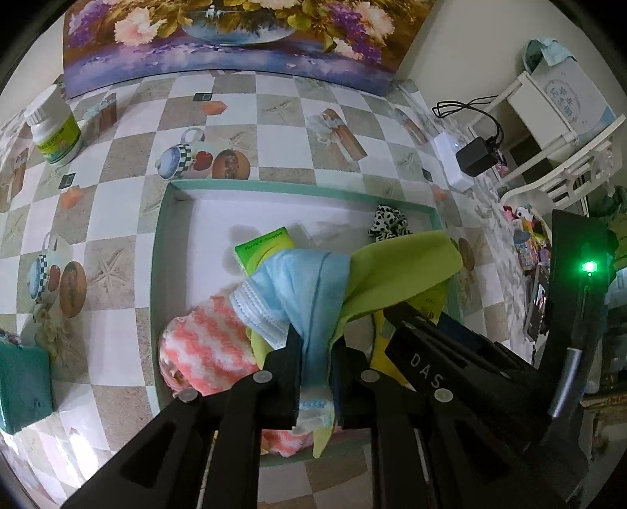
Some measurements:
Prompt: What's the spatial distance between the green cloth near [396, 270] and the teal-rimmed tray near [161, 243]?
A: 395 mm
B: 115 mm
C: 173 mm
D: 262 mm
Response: C: 173 mm

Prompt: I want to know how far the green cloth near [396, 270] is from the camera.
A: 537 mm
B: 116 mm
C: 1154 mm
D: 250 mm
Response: B: 116 mm

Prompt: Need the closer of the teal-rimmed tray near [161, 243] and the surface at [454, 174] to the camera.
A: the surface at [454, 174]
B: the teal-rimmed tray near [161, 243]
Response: B: the teal-rimmed tray near [161, 243]

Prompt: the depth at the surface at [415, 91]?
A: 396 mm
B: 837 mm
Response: A: 396 mm

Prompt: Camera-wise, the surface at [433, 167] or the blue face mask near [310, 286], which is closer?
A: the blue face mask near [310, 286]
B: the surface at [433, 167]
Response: A: the blue face mask near [310, 286]

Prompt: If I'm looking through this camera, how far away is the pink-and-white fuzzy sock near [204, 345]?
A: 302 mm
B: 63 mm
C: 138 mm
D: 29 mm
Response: C: 138 mm

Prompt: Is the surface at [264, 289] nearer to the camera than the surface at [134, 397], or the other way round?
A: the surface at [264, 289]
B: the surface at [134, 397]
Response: A: the surface at [264, 289]

